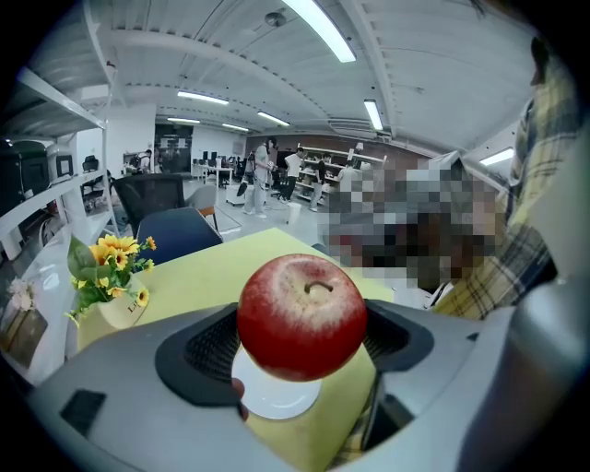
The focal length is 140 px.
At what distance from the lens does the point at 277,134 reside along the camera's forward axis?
5.034m

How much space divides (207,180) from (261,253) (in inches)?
211.04

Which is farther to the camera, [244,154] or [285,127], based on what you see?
[244,154]

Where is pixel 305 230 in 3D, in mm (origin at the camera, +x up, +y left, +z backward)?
(82, -156, -2712)

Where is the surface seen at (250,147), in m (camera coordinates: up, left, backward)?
(4.008, 2.149, -5.529)

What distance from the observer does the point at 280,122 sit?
3.697 meters

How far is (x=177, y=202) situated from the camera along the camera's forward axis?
78.6 cm

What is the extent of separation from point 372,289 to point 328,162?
4.615m

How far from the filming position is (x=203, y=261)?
39.3 centimetres

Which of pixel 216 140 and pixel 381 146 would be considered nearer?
pixel 381 146

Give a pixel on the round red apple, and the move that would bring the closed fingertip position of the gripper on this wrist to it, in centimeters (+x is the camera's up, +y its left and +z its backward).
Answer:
[301, 317], offset (2.2, 0.6, 6.1)

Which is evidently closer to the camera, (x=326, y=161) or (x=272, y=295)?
(x=272, y=295)

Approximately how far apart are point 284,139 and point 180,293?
20.397 feet

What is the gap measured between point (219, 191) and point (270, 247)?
4.442 meters

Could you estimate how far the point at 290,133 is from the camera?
4778 mm

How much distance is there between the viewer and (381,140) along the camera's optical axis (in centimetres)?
328.1

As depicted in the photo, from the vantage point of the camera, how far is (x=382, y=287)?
45.4cm

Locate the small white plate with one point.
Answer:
(274, 396)

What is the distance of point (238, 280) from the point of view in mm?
365
